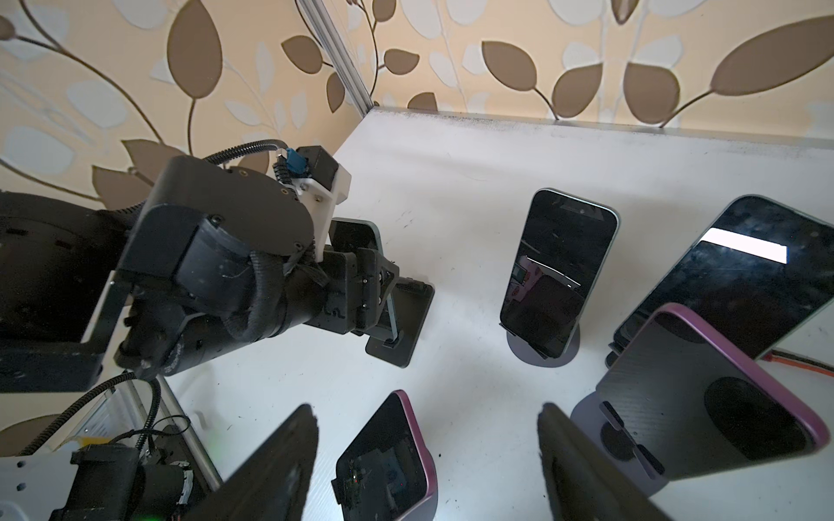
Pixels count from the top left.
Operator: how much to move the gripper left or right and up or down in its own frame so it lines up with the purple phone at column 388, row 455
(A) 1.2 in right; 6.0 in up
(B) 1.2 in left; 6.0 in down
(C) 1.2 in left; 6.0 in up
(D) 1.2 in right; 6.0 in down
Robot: (B) 1.2 in left; 6.0 in down
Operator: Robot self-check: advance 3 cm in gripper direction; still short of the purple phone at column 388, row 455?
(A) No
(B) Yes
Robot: (B) Yes
